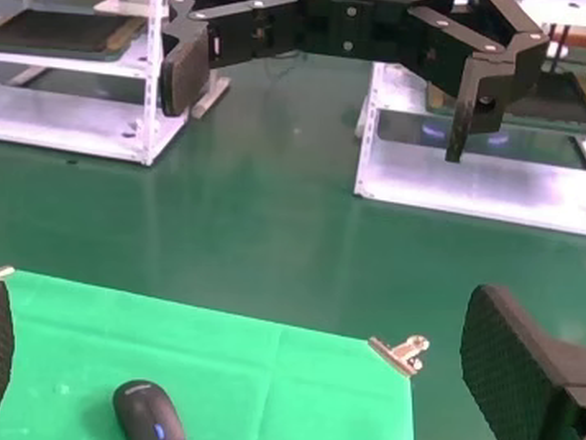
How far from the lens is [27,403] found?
2.408ft

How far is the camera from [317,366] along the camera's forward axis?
854mm

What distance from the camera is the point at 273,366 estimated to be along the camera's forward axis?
0.842 metres

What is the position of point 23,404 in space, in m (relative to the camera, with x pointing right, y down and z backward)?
(-0.290, 0.199, -0.730)

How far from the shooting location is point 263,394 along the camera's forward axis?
799 mm

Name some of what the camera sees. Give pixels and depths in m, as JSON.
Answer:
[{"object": "black mouse", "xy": [150, 419], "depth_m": 0.707}]

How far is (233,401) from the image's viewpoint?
2.576 ft

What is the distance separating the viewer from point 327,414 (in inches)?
30.99

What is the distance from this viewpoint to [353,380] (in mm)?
844

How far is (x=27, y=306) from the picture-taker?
2.880ft
